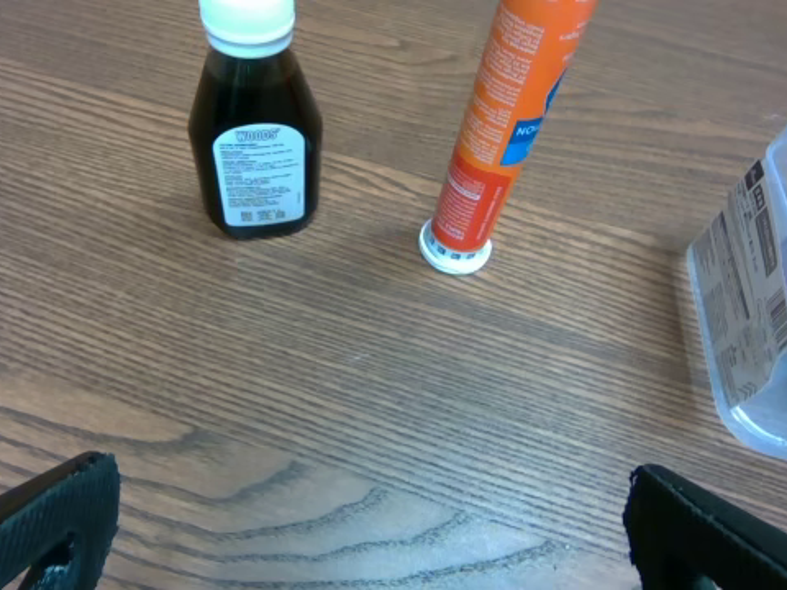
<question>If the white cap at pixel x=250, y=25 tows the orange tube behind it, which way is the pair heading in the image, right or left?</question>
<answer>left</answer>
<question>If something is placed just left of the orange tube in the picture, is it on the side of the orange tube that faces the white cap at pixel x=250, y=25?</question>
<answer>yes</answer>
